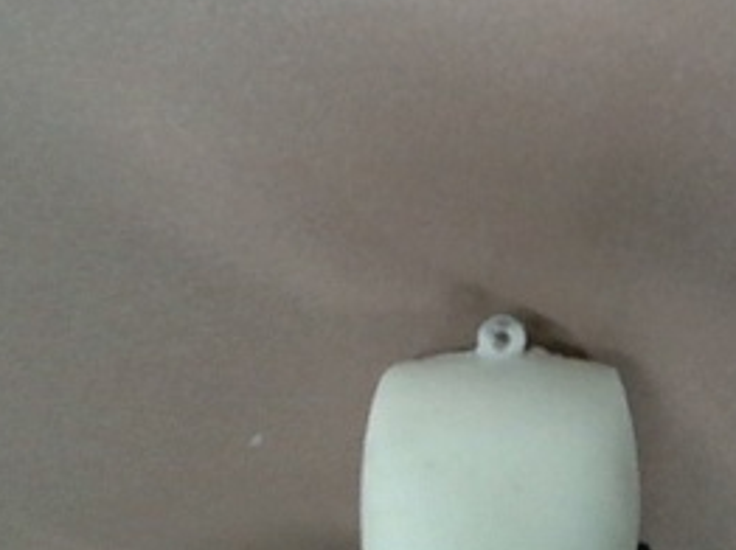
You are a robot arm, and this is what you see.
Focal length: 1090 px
1. Compare the depth of the spot at pixel <580, 441> and the spot at pixel <105, 293>; which is closer to the camera?
Going with the spot at pixel <580, 441>.
2. How far is the spot at pixel <658, 450> from where the picture was taken (metres)?
Roughly 0.156 m.
3. Depth of the spot at pixel <554, 234> from the viewer (metres)?
Roughly 0.150 m from the viewpoint.
4. Is distance camera to the spot at pixel <358, 408> smaller than 0.3 m?
Yes.
5. the depth at the spot at pixel <473, 374> (metres)?
0.143 m or so.
6. the depth at the spot at pixel <518, 32> (metres)?
Close to 0.144 m.
